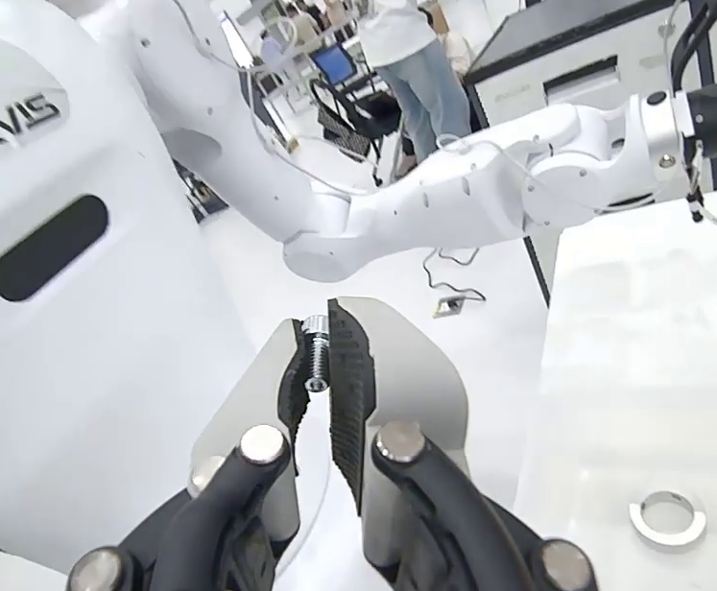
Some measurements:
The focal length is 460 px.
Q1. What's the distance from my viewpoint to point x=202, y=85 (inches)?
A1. Looks like 16in.

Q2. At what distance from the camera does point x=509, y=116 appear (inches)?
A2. Maybe 34in.

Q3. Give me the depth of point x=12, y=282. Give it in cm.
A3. Around 21cm.

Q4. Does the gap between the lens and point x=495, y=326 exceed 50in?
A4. yes

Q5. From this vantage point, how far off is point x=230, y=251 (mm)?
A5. Its depth is about 3677mm.

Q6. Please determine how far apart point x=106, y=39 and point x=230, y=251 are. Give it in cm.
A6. Roughly 344cm.

